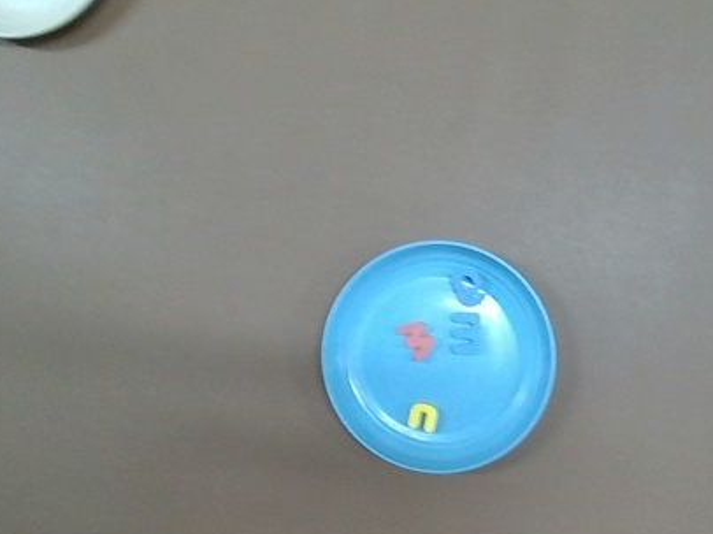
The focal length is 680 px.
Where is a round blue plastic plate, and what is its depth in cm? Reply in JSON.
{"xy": [439, 360], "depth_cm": 59.2}
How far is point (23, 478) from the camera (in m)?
0.636
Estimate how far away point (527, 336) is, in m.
0.580
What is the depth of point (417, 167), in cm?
58.6
